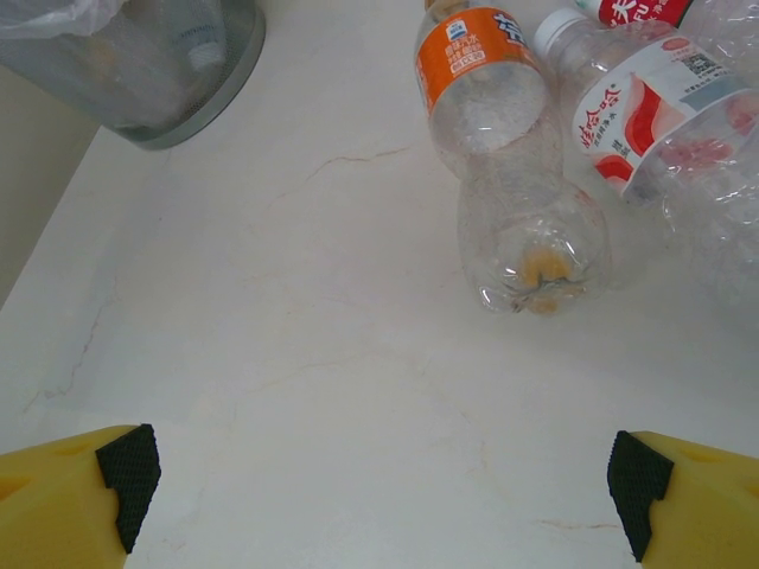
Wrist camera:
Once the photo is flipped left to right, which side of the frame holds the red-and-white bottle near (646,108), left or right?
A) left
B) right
A
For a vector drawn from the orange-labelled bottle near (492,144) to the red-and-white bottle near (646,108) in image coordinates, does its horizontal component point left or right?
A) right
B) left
A
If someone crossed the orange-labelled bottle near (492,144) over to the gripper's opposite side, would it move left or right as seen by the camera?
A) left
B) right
A
